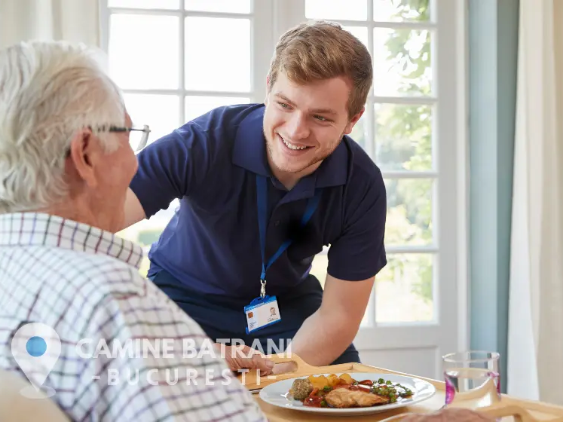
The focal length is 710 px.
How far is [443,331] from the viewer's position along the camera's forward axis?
3.59m

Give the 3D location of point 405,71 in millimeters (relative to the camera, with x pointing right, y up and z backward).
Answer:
(628, 706, -3601)

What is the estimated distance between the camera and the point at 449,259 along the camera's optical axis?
11.8ft

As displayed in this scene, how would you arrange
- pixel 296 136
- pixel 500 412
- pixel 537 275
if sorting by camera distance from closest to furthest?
pixel 500 412 < pixel 296 136 < pixel 537 275

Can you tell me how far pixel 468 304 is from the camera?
3.57 metres

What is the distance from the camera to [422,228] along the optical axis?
11.9ft

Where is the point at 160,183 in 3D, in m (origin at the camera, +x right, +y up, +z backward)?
(-0.35, 0.08, -2.04)

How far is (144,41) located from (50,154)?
7.76 feet

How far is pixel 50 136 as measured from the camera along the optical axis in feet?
3.30

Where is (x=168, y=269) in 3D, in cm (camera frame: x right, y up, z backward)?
(-36, -19, -229)

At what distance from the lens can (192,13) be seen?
10.8ft

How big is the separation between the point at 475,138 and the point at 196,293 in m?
1.89

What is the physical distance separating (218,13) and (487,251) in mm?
1704

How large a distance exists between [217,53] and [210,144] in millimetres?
1335

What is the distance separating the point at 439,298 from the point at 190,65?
66.0 inches

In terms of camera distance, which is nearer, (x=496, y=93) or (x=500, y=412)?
(x=500, y=412)

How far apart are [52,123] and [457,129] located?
114 inches

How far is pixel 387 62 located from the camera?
11.7ft

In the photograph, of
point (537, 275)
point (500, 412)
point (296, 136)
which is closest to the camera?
point (500, 412)

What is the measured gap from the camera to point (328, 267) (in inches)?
87.2

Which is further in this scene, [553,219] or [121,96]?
[553,219]

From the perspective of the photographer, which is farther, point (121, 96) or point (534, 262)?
point (534, 262)

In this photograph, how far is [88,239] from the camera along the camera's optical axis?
1.00m
